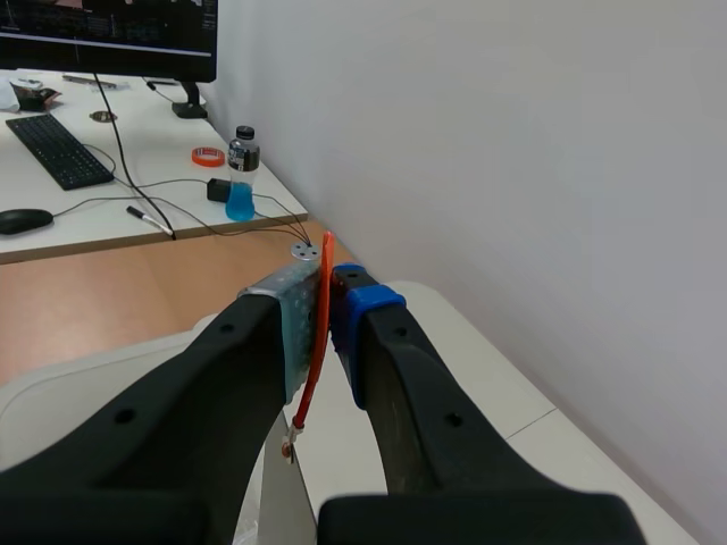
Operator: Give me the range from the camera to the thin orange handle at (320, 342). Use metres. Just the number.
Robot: 0.124
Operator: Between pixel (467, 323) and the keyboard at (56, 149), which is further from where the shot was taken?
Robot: keyboard at (56, 149)
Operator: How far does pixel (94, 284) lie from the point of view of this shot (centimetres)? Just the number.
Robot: 82.4
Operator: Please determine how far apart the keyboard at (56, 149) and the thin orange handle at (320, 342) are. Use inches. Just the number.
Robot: 51.5
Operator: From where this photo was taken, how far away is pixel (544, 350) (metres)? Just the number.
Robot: 0.705
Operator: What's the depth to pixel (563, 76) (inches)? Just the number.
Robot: 23.4
